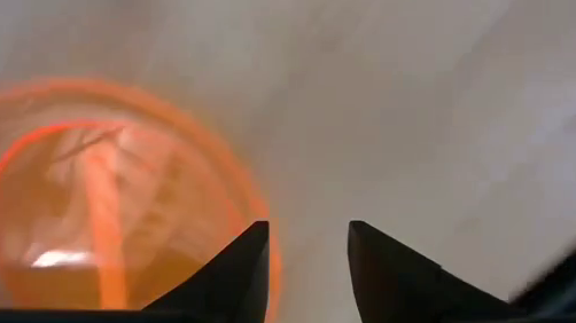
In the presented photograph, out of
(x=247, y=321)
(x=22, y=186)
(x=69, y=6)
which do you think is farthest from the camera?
(x=22, y=186)

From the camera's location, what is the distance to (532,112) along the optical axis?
14.9 centimetres

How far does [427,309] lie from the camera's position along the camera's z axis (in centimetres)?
6.2

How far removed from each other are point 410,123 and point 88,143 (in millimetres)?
133

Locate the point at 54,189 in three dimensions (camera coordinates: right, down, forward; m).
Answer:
(-0.103, 0.012, 0.159)

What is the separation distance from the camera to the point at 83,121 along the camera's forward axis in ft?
0.492

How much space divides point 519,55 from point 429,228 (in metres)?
0.077

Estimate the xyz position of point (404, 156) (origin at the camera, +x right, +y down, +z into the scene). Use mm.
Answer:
(48, -2, 155)

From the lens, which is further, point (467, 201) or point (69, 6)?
point (467, 201)

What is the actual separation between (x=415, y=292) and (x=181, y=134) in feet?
0.376

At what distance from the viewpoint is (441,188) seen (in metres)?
0.160

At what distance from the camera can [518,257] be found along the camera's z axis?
17.1cm

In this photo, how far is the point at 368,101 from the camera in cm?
14.8

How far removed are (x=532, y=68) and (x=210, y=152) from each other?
0.425 ft

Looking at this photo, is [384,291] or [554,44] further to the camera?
[554,44]

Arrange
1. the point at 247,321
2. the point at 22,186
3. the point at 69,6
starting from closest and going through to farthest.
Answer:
the point at 247,321, the point at 69,6, the point at 22,186

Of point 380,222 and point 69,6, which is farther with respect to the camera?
point 380,222

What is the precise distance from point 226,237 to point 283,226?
2.6cm

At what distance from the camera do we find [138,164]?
156 millimetres

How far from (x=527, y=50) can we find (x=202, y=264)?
0.159 m

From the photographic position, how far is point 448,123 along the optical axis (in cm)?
15.1

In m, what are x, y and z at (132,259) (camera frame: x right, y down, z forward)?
(-0.073, 0.046, 0.170)

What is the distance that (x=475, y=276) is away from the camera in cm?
17.5
